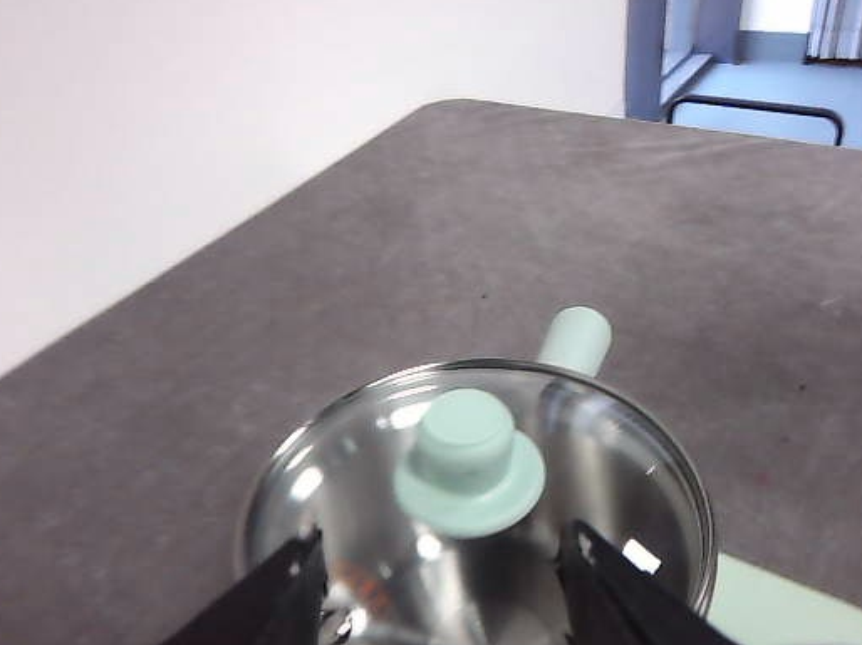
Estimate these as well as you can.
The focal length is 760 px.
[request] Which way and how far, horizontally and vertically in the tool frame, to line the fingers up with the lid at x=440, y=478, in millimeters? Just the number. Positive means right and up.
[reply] (-1, -45)
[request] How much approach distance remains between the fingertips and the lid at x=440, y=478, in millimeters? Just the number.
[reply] 96
